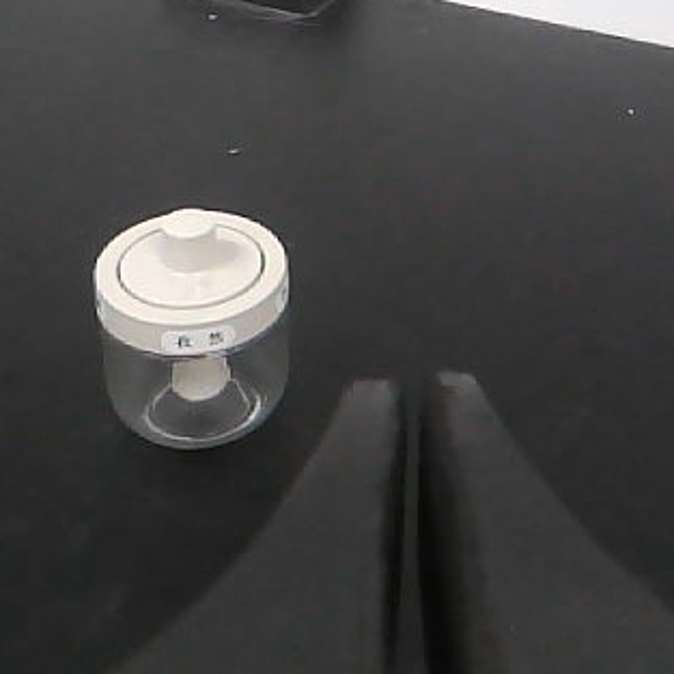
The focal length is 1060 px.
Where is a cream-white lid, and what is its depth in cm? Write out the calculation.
Position in the image: (194, 278)
Edges: (95, 282), (287, 282)
Span in the image = 287 − 95 = 192 px
Physical span ≈ 7.8 cm
Distance = focal length × physical span / span in the image = 1060 × 7.8 / 192 = 43.1 cm
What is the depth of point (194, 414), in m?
0.450
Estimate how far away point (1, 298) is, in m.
0.552
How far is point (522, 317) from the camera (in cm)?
55.9
